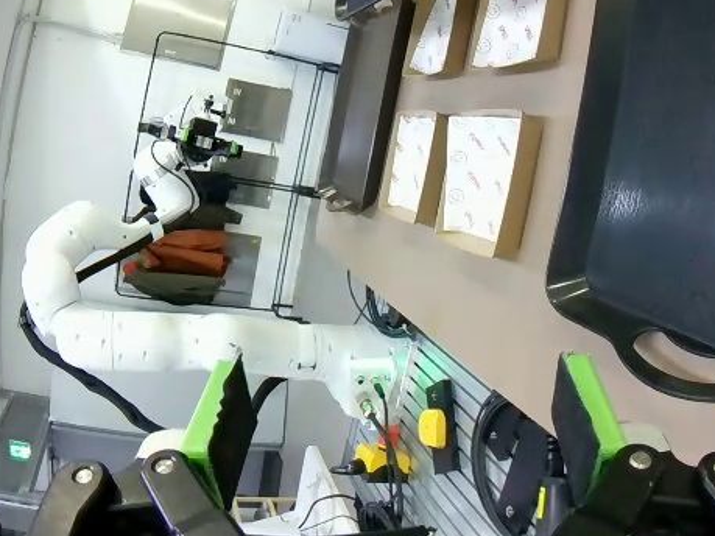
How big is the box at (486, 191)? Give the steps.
Real span ≈ 15.3 cm
Edge pixels: (478, 255), (497, 110)
Span in the image = √((497 − 478)² + (255 − 110)²) = 146 px
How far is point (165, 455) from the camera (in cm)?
9.2
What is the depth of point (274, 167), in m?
4.135
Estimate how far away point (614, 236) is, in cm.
42.1
